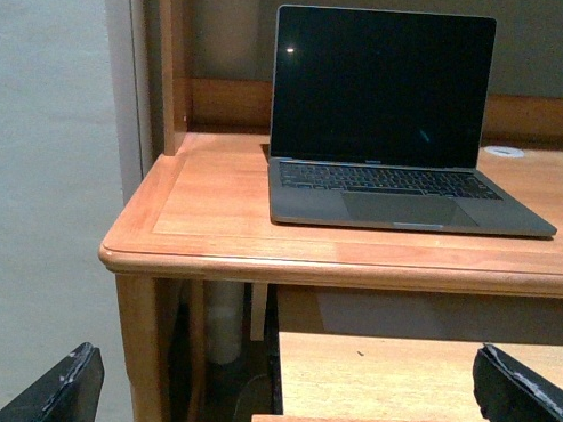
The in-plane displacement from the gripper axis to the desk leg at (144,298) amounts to 10.8 cm left and 17.1 cm down.
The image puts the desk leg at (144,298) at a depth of 43.1 cm.
